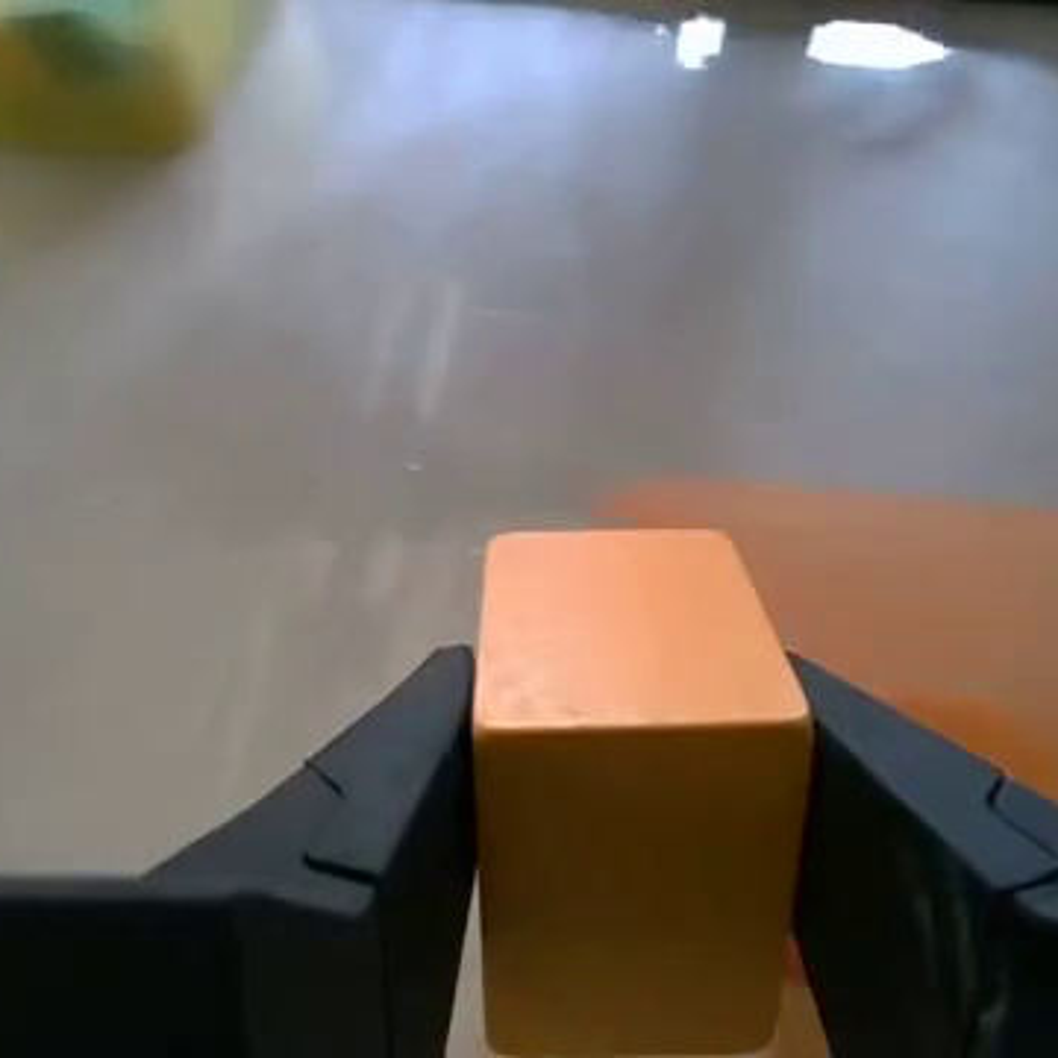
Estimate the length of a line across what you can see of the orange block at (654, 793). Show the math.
Actual size ≈ 3.0 cm
Opposite edges: (477, 793), (806, 793)
Apparent size = 806 − 477 = 329 px
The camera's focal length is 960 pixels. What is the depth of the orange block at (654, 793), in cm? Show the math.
Distance = focal length × actual size ÷ apparent size = 960 × 3.0 ÷ 329 = 8.8 cm
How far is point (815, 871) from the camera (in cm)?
8.6
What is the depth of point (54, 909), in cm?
3.5
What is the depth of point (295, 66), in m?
0.410
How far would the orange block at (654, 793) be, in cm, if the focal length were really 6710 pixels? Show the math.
Distance = focal length × actual size ÷ apparent size = 6710 × 3.0 ÷ 329 = 61.2 cm
